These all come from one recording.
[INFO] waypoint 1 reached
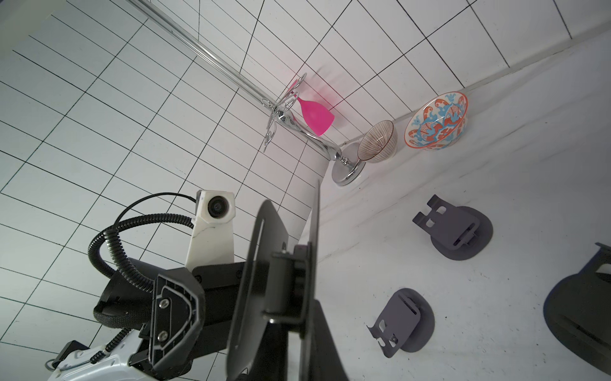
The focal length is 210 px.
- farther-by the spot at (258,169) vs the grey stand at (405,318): 48.7 cm
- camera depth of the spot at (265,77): 77.1 cm
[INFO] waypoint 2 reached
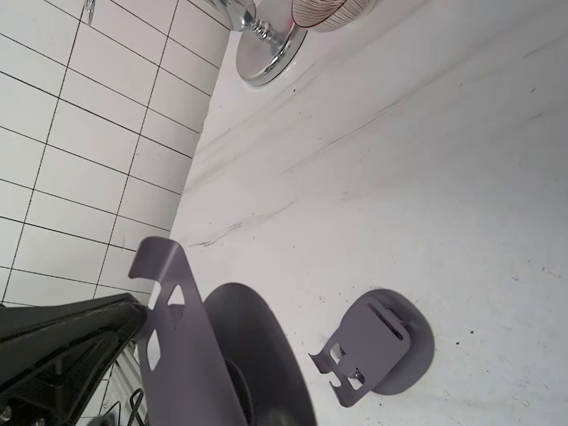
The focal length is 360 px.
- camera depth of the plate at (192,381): 11.7 cm
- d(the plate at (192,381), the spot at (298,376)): 3.8 cm
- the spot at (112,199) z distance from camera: 67.0 cm
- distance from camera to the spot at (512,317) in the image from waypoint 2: 30.8 cm
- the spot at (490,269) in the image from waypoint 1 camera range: 29.0 cm
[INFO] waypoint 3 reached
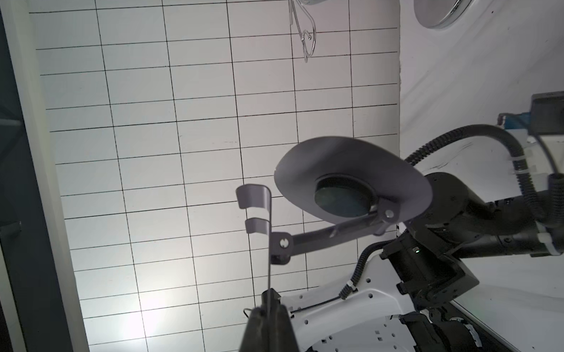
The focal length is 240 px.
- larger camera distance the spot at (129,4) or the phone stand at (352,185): the spot at (129,4)
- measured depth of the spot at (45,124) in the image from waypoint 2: 57.0 cm
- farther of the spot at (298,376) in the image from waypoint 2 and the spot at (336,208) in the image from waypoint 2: the spot at (336,208) in the image from waypoint 2
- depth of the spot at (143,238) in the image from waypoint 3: 67.5 cm
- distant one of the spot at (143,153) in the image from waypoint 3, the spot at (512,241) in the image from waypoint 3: the spot at (143,153) in the image from waypoint 3
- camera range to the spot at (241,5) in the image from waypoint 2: 55.1 cm
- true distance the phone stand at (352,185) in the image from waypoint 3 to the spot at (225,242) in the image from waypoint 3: 63.0 cm
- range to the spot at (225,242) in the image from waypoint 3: 70.8 cm
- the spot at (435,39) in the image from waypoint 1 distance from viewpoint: 43.7 cm
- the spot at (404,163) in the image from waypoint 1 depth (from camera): 51.8 cm
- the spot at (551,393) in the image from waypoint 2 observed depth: 28.2 cm
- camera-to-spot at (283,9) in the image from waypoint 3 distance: 68.0 cm
